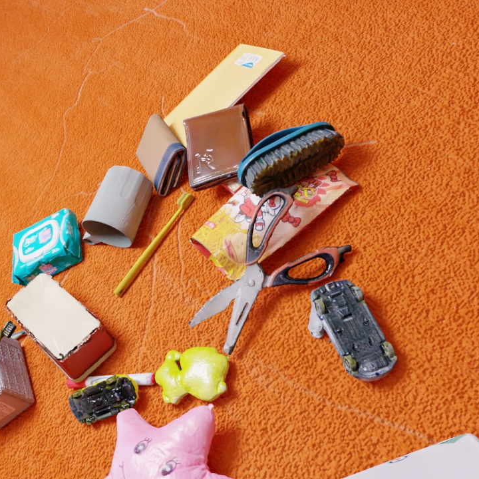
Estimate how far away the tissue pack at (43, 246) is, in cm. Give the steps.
Edges: (12, 266), (80, 232)
Real span parallel to the image plane ≈ 12.8 cm
Apparent span = √((80 − 12)² + (266 − 232)²) = 76 px
Focal length ≈ 610 px
Distance = focal length × real span ÷ apparent span = 610 × 12.8 ÷ 76 = 102.7 cm
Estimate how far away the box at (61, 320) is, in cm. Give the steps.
Edges: (26, 286), (99, 366)
Real span parallel to the image plane ≈ 15.8 cm
Apparent span = √((99 − 26)² + (366 − 286)²) = 108 px
Distance = focal length × real span ÷ apparent span = 610 × 15.8 ÷ 108 = 89.2 cm
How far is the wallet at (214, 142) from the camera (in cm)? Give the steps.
Edges: (219, 110), (219, 184)
Real span parallel to the image plane ≈ 10.8 cm
Apparent span = 184 − 110 = 74 px
Distance = focal length × real span ÷ apparent span = 610 × 10.8 ÷ 74 = 89.0 cm
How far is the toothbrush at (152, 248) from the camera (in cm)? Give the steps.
Edges: (190, 193), (118, 295)
Real span parallel to the image plane ≈ 18.9 cm
Apparent span = √((190 − 118)² + (295 − 193)²) = 125 px
Distance = focal length × real span ÷ apparent span = 610 × 18.9 ÷ 125 = 92.2 cm
